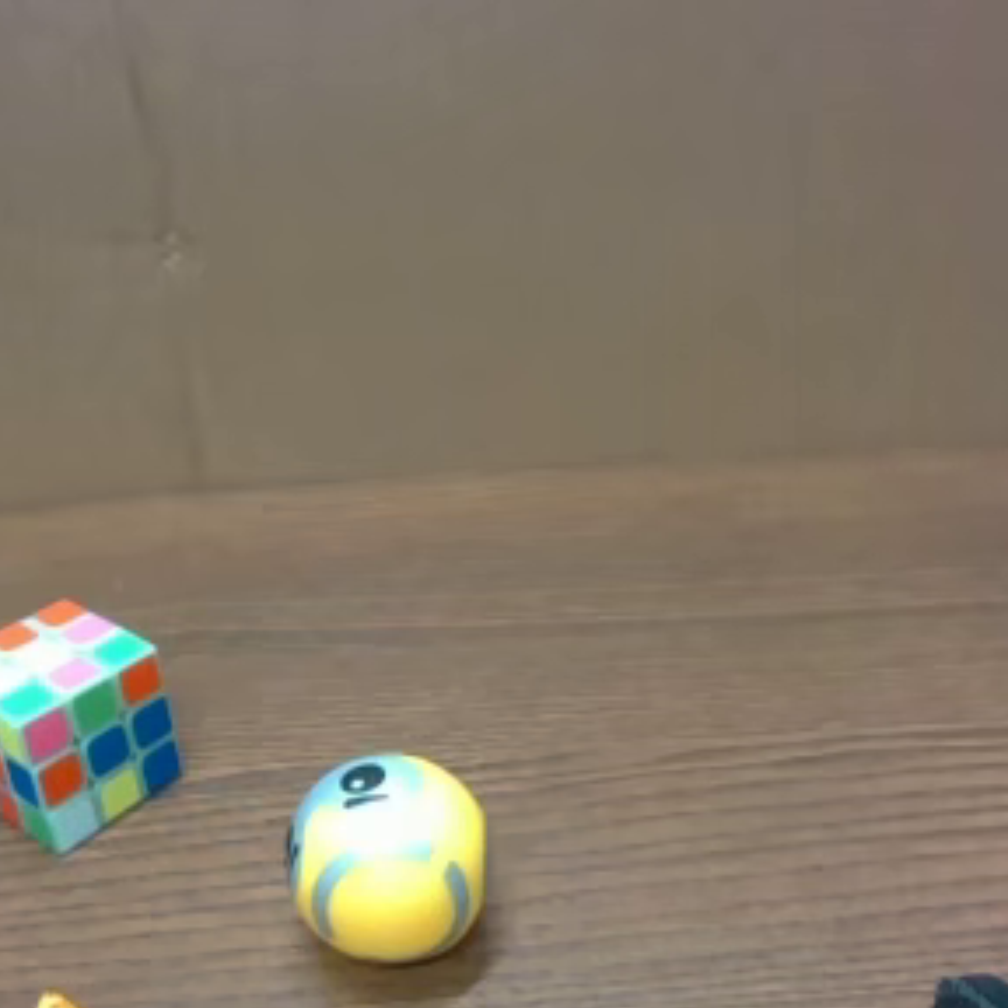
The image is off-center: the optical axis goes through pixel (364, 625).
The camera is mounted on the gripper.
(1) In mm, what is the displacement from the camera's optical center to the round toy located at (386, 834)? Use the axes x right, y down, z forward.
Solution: (6, 56, 301)
